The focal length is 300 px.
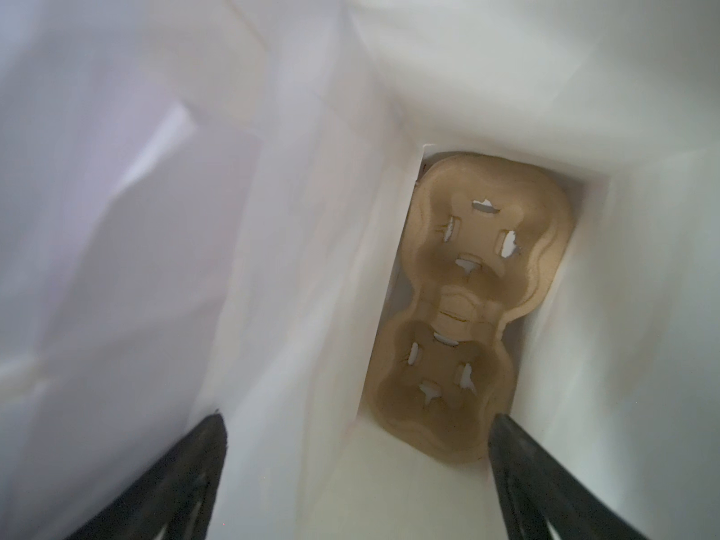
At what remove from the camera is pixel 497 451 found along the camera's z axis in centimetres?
8.8

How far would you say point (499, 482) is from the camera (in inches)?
3.47

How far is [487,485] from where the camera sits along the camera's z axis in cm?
22.9

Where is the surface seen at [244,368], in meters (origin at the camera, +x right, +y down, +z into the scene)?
(-0.039, 0.031, 0.103)

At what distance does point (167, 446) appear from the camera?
86mm

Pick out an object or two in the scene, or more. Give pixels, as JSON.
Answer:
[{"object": "brown cup carrier", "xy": [465, 304]}]

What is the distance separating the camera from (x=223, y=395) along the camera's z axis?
0.096m

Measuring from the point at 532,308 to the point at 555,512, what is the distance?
0.164 metres

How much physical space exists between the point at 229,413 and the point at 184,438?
0.014 m

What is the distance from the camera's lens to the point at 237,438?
4.24 inches

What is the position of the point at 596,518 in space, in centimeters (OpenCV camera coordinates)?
(4.4, 4.3, 5.8)

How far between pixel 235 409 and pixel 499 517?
0.210 meters

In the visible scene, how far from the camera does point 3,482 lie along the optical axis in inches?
2.08

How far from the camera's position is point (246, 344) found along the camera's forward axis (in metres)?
0.102
